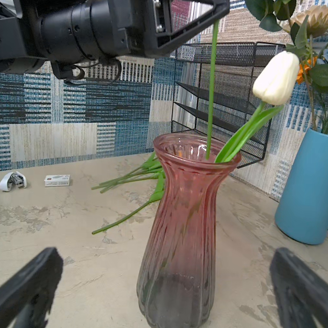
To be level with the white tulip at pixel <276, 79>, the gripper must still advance 13.2 centimeters.
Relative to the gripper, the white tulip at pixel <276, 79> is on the right.
